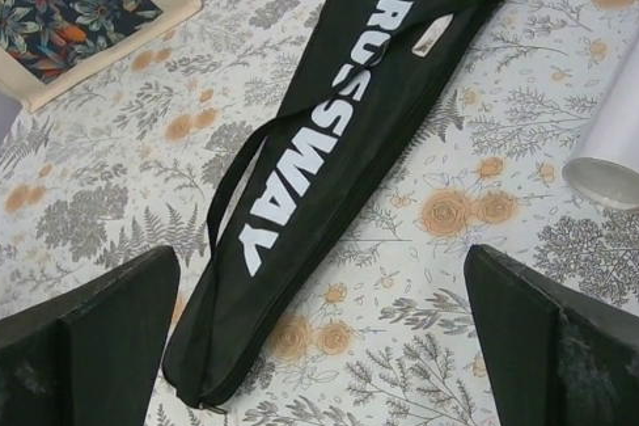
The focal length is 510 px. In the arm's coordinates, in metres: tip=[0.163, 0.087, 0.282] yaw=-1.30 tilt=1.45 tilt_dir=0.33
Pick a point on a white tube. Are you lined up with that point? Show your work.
White tube: at (625, 159)
Going straight down, the gripper lands at: (491, 409)
Error right in the picture ≈ 0.123 m
Error up in the picture ≈ 0.135 m
Picture right, in the arm's axes = (cos(yaw), sin(yaw)) = (cos(-1.30), sin(-1.30)) = (0.267, -0.964)
Picture up, in the arm's axes = (-sin(yaw), cos(yaw)) = (0.964, 0.267)
Move = error right × picture right + error up × picture up = 0.123 × (0.267, -0.964) + 0.135 × (0.964, 0.267) = (0.163, -0.083) m
Goal = tip + move = (0.163, 0.087) + (0.163, -0.083) = (0.326, 0.004) m
Distance to move = √(0.163² + (-0.083)²) = 0.183 m
Lined up (within 0.02 m)? 0.183 ≥ 0.02, so no
